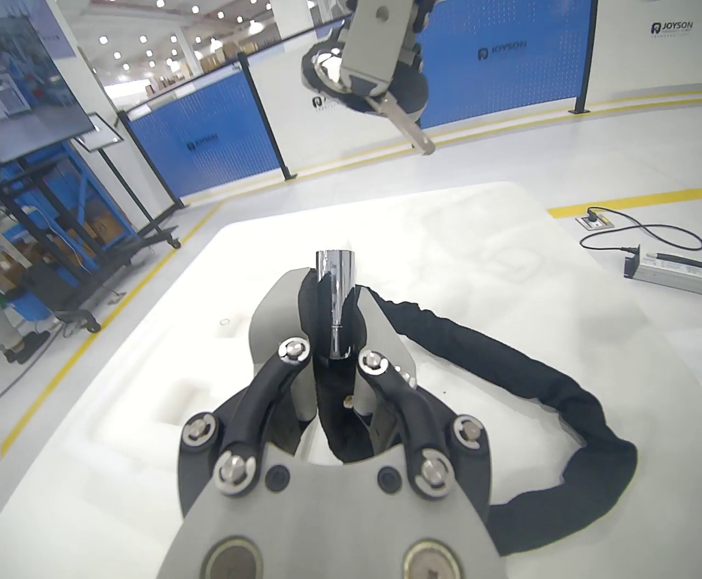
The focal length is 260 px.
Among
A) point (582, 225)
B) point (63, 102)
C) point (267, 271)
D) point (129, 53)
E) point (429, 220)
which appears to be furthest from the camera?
point (129, 53)

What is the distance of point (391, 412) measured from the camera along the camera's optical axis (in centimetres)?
7.5

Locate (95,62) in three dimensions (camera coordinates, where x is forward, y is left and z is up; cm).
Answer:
(289.0, 300.0, 290.1)

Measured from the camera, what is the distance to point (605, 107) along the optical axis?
2215 mm

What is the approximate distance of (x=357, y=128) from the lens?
104.95 inches

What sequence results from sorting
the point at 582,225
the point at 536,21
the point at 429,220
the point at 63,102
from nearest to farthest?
the point at 429,220 → the point at 582,225 → the point at 63,102 → the point at 536,21

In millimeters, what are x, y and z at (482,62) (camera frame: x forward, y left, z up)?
(2154, -1288, 2037)

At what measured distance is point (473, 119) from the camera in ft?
8.15

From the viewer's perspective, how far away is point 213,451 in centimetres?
6.6

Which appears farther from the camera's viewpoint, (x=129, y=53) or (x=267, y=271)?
(x=129, y=53)

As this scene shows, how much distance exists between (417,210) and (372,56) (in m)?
0.38

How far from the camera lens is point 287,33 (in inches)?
105.92

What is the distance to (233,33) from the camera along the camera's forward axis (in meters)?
3.64

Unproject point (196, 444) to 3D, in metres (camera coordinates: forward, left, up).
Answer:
(0.066, 0.036, -0.039)

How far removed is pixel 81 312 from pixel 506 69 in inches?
150.44

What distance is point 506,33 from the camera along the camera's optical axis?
1989 mm

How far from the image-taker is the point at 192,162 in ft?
9.91

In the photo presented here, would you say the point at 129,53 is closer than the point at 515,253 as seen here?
No

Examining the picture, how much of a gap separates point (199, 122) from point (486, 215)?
3348 mm

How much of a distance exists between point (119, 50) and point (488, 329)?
5300mm

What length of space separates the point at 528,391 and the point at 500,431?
36 millimetres

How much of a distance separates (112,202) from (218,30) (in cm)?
328.5

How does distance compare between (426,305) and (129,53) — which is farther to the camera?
(129,53)
